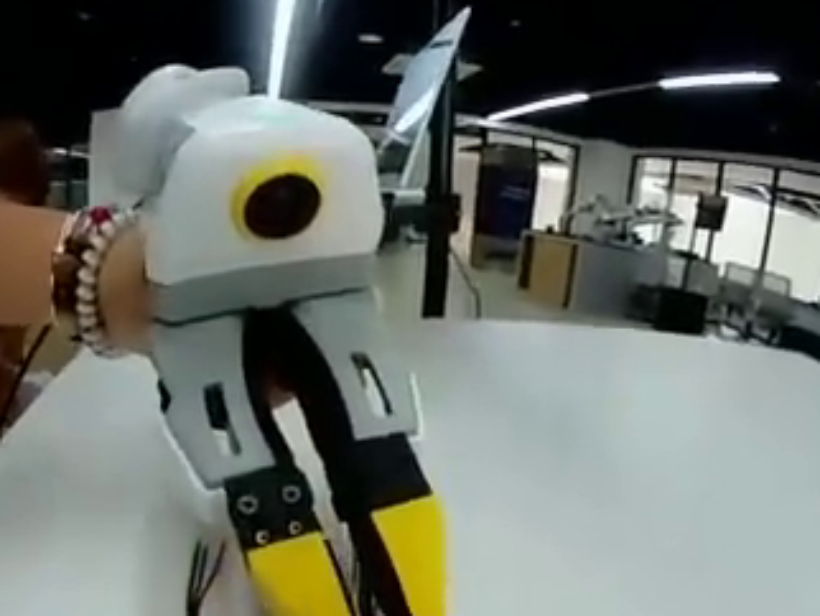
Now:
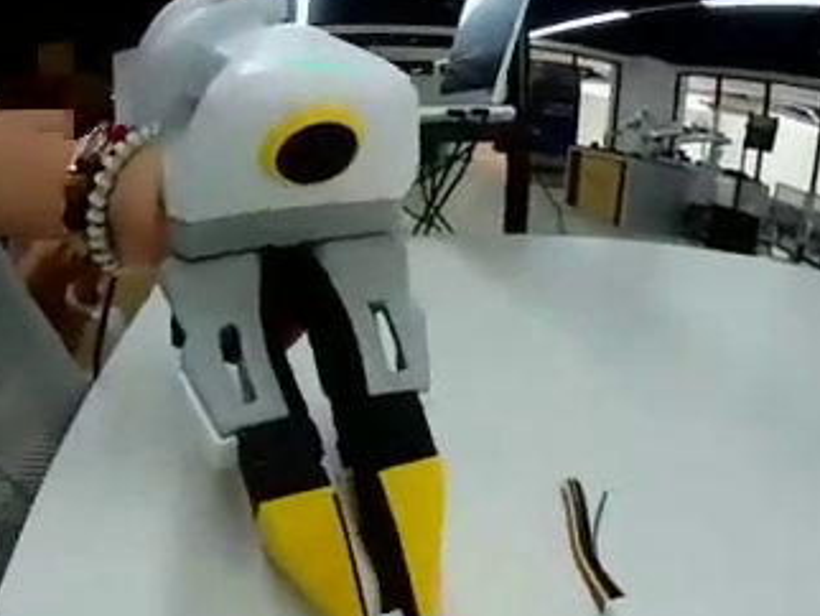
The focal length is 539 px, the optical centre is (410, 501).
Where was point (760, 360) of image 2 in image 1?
[645, 434]
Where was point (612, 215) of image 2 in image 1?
[561, 298]
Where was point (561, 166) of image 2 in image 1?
[514, 251]
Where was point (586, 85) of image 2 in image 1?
[544, 168]
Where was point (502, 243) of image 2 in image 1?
[409, 325]
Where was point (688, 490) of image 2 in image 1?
[513, 569]
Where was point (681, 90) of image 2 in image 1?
[636, 173]
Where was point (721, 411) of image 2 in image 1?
[581, 487]
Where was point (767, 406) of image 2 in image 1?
[639, 480]
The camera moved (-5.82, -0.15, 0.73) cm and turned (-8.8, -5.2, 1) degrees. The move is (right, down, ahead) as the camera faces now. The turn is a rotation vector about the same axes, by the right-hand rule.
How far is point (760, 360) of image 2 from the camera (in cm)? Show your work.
Match in image 1: (645, 434)
Lens distortion: too large to triangulate
Depth: about 33.2 cm
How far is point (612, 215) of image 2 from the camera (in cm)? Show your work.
Match in image 1: (561, 298)
Lens distortion: too large to triangulate
Depth: about 438.5 cm
